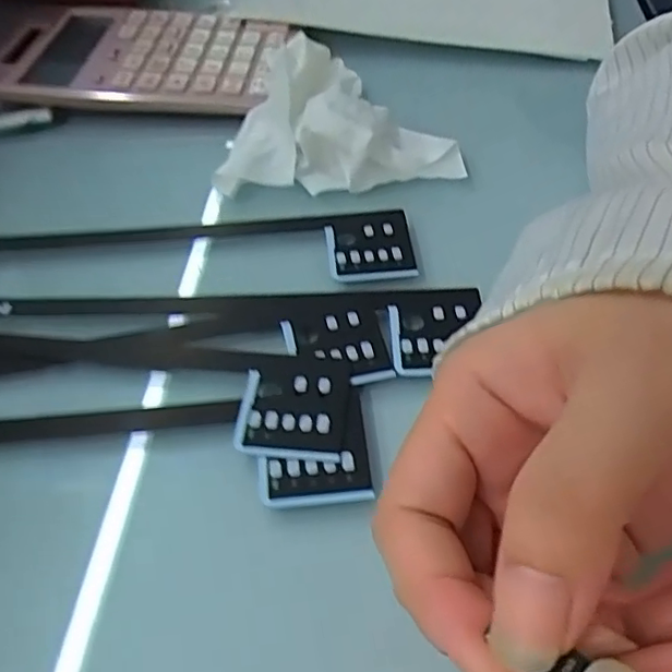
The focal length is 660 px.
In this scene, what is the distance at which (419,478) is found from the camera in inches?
5.91

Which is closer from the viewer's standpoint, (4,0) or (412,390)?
(412,390)

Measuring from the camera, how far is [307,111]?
12.62 inches

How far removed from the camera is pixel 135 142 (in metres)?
0.389

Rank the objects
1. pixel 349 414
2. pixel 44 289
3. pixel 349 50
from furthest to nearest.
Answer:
pixel 349 50 > pixel 44 289 > pixel 349 414

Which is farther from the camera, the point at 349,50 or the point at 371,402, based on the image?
the point at 349,50

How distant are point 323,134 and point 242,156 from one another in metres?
0.042

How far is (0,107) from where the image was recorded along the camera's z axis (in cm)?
38.4

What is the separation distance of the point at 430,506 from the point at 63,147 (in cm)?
33.7

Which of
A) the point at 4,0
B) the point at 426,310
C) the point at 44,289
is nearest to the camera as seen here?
the point at 426,310

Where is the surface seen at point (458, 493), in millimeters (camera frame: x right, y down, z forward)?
(28, 36, 148)

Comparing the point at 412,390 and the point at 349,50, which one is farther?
the point at 349,50

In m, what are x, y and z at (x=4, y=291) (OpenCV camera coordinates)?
(-0.152, -0.020, 0.302)

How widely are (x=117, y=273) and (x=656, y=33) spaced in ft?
0.848

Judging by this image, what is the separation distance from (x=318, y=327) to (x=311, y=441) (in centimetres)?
5.4

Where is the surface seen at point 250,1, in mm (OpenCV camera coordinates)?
(-63, -244, 500)

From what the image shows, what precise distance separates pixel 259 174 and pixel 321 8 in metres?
0.273

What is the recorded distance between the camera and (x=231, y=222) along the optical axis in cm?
30.9

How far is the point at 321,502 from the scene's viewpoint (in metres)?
0.209

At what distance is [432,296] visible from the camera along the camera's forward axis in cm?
27.1

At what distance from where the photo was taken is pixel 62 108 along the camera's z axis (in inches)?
14.83

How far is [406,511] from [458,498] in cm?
1.3

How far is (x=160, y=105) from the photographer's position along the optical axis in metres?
0.368
